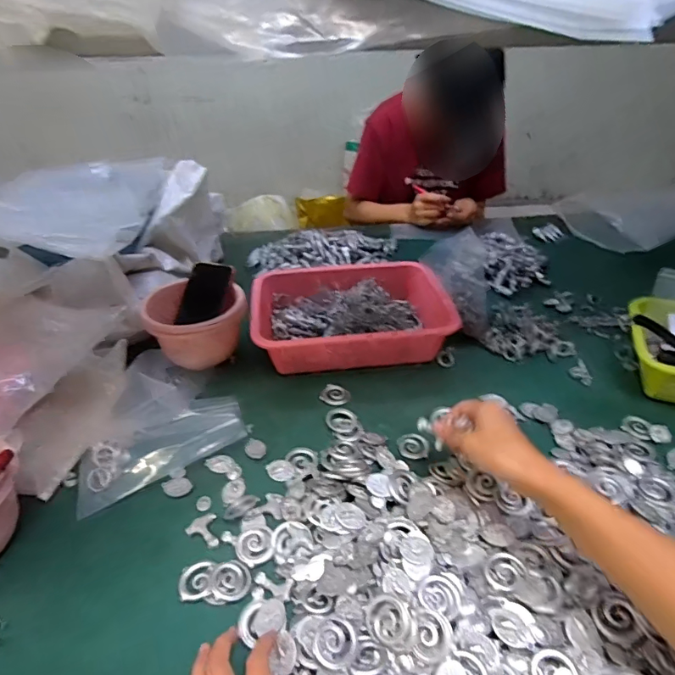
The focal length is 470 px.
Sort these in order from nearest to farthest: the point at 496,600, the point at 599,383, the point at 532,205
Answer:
the point at 496,600 < the point at 599,383 < the point at 532,205

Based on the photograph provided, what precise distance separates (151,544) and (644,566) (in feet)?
1.441

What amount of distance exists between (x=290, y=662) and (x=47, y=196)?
2.442 ft

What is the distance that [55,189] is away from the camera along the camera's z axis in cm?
77.6

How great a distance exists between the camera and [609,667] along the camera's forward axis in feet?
1.229

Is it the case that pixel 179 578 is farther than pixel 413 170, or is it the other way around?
pixel 413 170

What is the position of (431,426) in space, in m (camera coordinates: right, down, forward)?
(0.100, 0.096, 0.506)

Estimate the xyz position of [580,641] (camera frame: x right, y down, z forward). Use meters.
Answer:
(0.202, 0.252, 0.394)

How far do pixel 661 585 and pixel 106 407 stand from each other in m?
0.604

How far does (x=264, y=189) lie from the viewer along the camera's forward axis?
6.626 ft

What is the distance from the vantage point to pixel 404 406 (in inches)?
26.10

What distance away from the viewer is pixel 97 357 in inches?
25.35

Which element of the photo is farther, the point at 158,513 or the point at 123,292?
the point at 123,292

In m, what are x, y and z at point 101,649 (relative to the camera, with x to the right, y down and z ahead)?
(-0.200, 0.265, 0.402)

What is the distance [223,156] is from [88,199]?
131.1 centimetres

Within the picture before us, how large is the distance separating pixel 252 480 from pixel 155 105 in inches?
70.71

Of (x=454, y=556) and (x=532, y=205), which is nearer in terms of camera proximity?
(x=454, y=556)

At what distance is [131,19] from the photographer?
0.924 feet

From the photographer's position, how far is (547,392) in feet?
2.235

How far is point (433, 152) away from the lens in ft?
4.294

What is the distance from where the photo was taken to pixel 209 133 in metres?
1.924

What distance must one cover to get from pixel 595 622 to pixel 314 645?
24.1cm

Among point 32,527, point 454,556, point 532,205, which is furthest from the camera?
point 532,205
